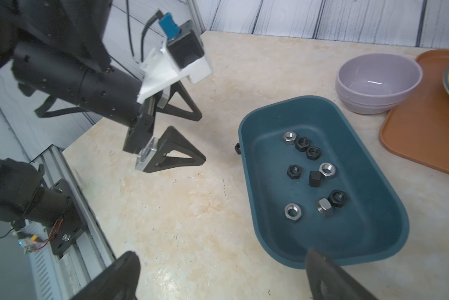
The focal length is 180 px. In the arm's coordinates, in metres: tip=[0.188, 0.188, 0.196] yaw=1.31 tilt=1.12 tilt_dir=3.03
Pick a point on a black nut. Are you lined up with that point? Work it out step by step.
Black nut: pixel (337, 197)
Spot straight below the gripper: (262, 277)
Error right in the picture ≈ 0.123 m
Error up in the picture ≈ 0.092 m
Picture right, in the arm's axes = (cos(yaw), sin(yaw)) = (cos(1.31), sin(1.31)) = (0.258, 0.966)
Picture up, in the arm's axes = (-sin(yaw), cos(yaw)) = (-0.966, 0.258)
Move = error right × picture right + error up × picture up = 0.123 × (0.258, 0.966) + 0.092 × (-0.966, 0.258) = (-0.057, 0.143) m
New position = tip + move = (0.188, 0.188) + (-0.057, 0.143) = (0.131, 0.331) m
Length of the move = √((-0.057)² + 0.143²) = 0.154 m
Lined up (within 0.02 m)? 0.154 ≥ 0.02, so no
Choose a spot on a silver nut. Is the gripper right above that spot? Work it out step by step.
Silver nut: pixel (325, 208)
Spot straight below the gripper: (262, 277)
Error right in the picture ≈ 0.098 m
Error up in the picture ≈ 0.074 m
Picture right, in the arm's axes = (cos(yaw), sin(yaw)) = (cos(1.31), sin(1.31)) = (0.258, 0.966)
Picture up, in the arm's axes = (-sin(yaw), cos(yaw)) = (-0.966, 0.258)
Move = error right × picture right + error up × picture up = 0.098 × (0.258, 0.966) + 0.074 × (-0.966, 0.258) = (-0.046, 0.114) m
New position = tip + move = (0.188, 0.188) + (-0.046, 0.114) = (0.142, 0.302) m
Length of the move = √((-0.046)² + 0.114²) = 0.123 m
Lined up (within 0.02 m)? 0.123 ≥ 0.02, so no
